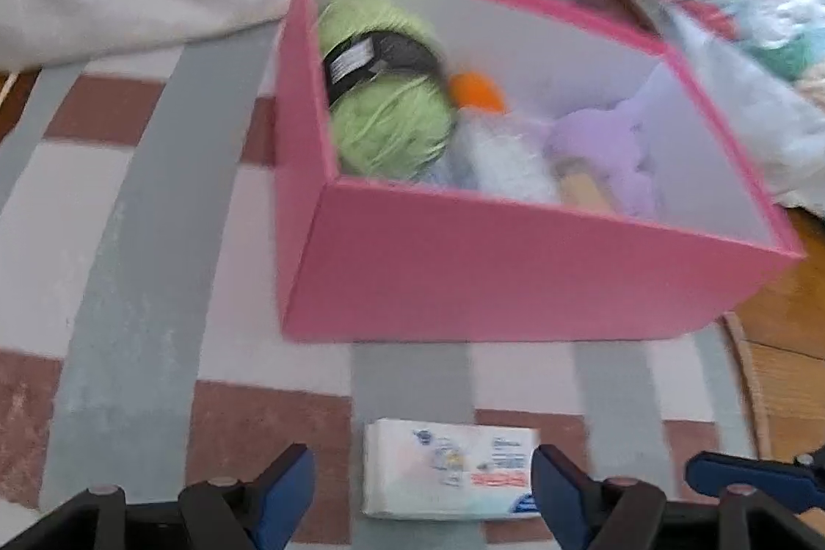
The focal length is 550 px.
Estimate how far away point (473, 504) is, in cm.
21.7
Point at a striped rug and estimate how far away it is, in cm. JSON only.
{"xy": [81, 285], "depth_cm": 22.2}
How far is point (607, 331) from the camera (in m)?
0.306
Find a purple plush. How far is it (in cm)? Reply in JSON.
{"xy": [609, 150], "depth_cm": 36.2}
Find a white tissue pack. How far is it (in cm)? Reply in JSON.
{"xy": [448, 476], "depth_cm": 22.0}
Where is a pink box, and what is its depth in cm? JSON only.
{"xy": [507, 271], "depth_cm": 22.3}
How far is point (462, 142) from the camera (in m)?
0.327
